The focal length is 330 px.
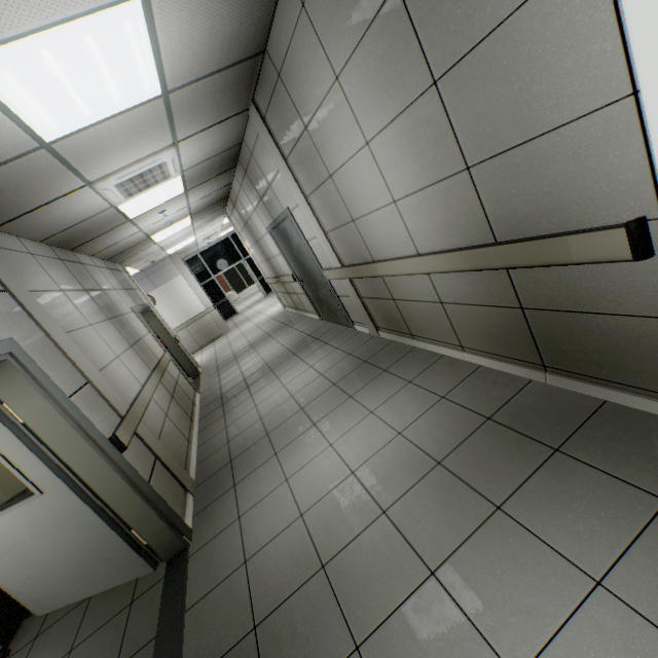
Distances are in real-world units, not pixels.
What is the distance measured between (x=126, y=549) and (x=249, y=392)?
9.58 feet

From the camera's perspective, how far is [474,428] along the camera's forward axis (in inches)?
94.1

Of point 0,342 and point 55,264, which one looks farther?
point 55,264

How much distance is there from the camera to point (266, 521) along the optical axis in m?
2.65

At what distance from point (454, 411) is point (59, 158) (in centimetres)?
391

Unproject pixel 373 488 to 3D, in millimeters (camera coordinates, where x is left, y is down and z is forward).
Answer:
(-324, 1159, 2385)

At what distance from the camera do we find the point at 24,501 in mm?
2539

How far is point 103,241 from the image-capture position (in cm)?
555

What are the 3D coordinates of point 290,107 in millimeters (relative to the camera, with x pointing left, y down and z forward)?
(375, -2154, 3199)

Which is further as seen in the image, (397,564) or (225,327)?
(225,327)

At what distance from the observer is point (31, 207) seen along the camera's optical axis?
128 inches

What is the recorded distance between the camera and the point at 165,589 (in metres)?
2.54

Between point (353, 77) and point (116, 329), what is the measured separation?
4444mm

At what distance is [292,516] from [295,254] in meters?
4.36

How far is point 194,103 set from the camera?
10.3 ft

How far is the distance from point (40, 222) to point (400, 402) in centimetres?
435

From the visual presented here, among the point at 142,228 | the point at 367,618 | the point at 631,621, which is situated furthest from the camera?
the point at 142,228

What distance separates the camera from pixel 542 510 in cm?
170

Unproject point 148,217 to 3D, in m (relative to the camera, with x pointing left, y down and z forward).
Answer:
(3.14, -1.94, 5.72)

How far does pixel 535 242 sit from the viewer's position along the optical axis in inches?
70.6

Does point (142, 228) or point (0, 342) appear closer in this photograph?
point (0, 342)

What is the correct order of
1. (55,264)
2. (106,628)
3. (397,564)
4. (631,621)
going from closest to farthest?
(631,621)
(397,564)
(106,628)
(55,264)

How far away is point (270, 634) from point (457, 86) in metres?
3.16
